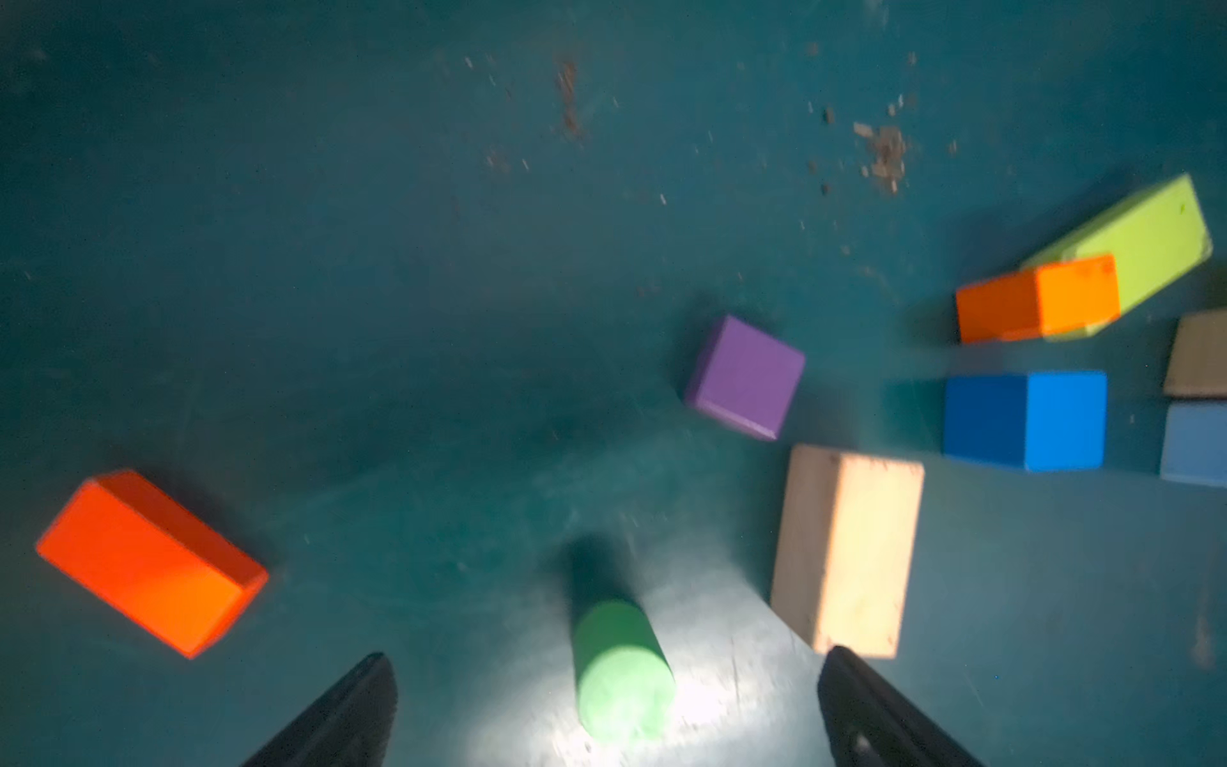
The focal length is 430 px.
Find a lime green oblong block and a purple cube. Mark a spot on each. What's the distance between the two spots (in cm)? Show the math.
Lime green oblong block: at (624, 677), depth: about 12.3 cm
Purple cube: at (748, 374), depth: about 13.7 cm
Offset in the image plane: about 9.1 cm
Depth offset = 13.7 - 12.3 = 1.4 cm
Straight-line distance = sqrt(offset in the image plane^2 + depth offset^2) = sqrt(9.1^2 + 1.4^2) = 9.2 cm
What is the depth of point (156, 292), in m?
0.13
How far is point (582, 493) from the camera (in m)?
0.15
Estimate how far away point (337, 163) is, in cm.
13.4
